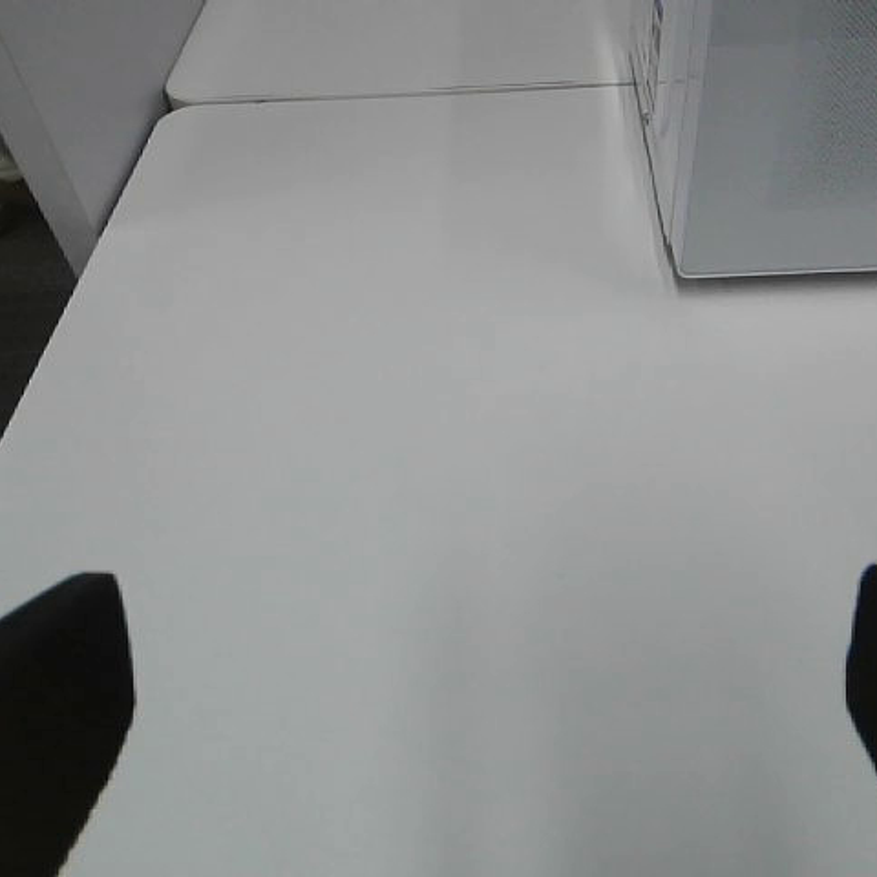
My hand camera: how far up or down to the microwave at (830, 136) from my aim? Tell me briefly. 0.036 meters up relative to the gripper axis.
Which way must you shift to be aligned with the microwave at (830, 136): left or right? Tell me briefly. The microwave at (830, 136)? right.
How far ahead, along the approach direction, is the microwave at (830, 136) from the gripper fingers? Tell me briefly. 0.343 meters from the fingertips.
